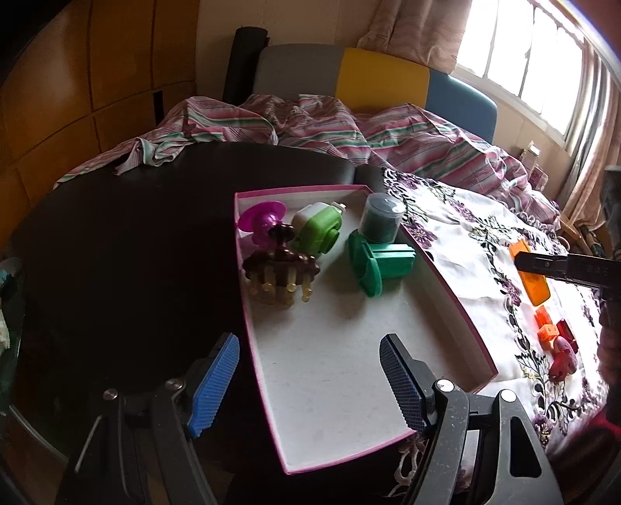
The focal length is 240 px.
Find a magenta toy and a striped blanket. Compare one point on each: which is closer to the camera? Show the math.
Magenta toy: at (262, 216), depth ≈ 24.4 cm
Striped blanket: at (404, 137), depth ≈ 64.9 cm
Compare the depths: 24.4 < 64.9
Closer: magenta toy
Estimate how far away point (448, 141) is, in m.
0.575
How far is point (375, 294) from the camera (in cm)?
21.5
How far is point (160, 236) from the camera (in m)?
0.276
